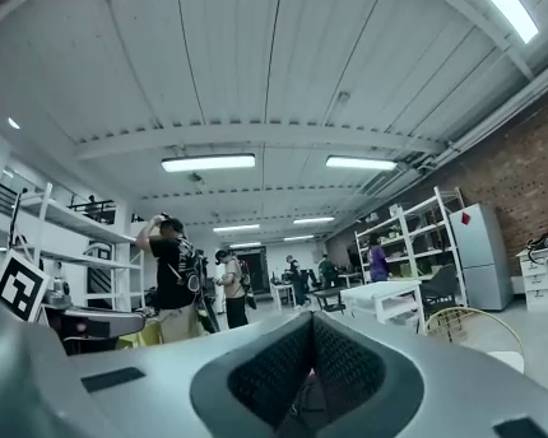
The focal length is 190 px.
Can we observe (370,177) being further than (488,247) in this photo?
Yes

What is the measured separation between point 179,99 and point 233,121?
67.9 centimetres

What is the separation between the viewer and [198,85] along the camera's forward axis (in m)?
1.73

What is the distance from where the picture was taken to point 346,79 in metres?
1.67

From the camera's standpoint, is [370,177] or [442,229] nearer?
[442,229]

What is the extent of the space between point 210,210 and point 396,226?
4575 millimetres

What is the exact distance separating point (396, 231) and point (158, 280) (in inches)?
165.23

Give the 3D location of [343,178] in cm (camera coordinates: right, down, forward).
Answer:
(148.3, -88.6, 392.9)

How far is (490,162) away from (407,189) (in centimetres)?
201.5

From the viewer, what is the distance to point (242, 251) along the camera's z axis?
21.529 feet

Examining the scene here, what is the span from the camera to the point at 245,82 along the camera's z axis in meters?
1.73

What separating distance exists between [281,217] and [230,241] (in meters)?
1.88

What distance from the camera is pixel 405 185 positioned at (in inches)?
146.85

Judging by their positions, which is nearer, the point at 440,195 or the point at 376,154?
the point at 440,195

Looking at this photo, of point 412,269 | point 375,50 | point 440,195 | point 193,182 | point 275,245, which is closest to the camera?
point 375,50

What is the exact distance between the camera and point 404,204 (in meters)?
3.57

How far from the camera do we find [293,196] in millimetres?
4604

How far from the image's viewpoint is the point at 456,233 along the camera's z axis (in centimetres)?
201.2

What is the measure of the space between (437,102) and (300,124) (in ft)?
6.27

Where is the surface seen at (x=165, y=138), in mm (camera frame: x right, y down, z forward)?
(-1360, -973, 2202)

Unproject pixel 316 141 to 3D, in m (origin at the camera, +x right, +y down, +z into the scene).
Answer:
(0.533, -1.018, 2.380)

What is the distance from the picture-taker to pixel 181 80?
1638mm

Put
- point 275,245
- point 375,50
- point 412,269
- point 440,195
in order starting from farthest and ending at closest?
point 275,245, point 412,269, point 440,195, point 375,50
